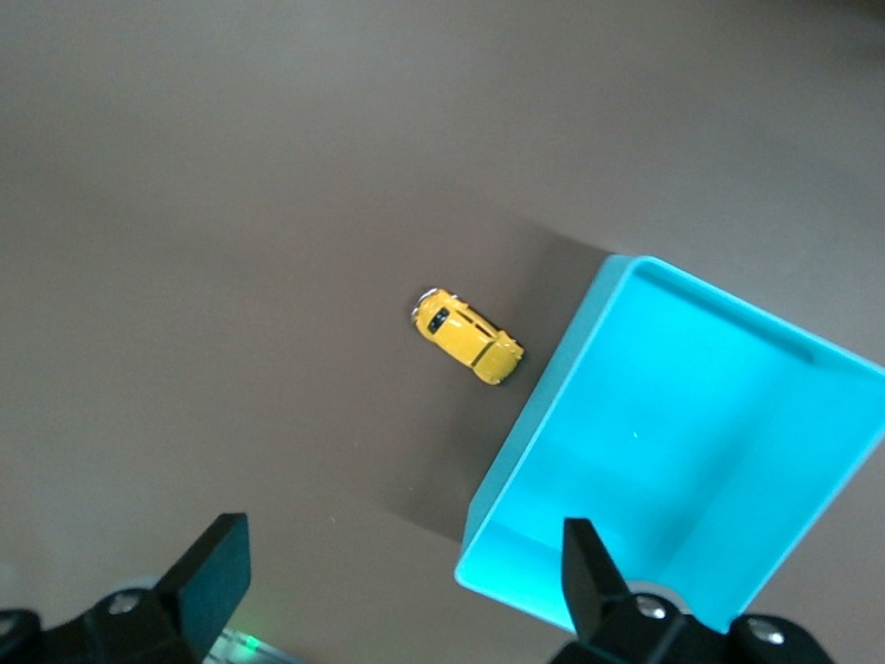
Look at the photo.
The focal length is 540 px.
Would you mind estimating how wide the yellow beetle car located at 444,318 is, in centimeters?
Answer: 4.3 cm, roughly.
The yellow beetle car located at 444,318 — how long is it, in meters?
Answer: Around 0.107 m long.
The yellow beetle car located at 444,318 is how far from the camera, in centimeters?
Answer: About 46.8 cm.
